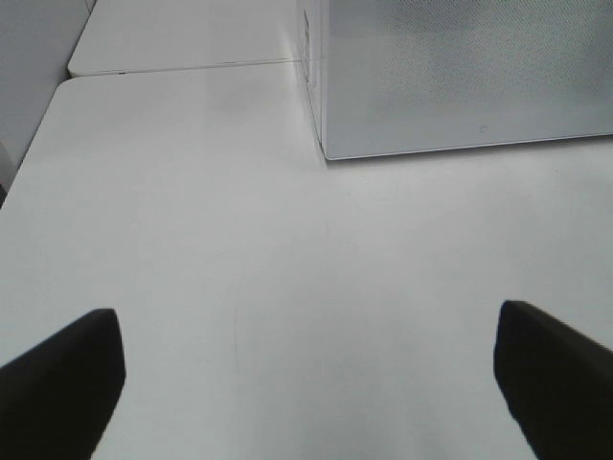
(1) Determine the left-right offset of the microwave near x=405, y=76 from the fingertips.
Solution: Something like 106 mm right.
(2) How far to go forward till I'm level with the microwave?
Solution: Looks like 385 mm.
